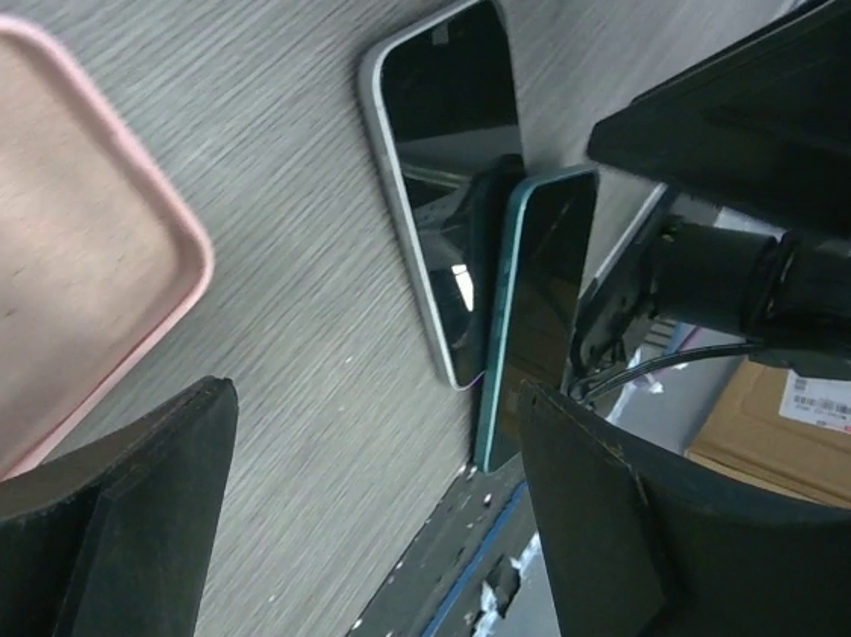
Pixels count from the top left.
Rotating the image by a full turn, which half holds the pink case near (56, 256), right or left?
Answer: Left
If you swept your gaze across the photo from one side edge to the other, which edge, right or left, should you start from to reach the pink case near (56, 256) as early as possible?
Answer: Left
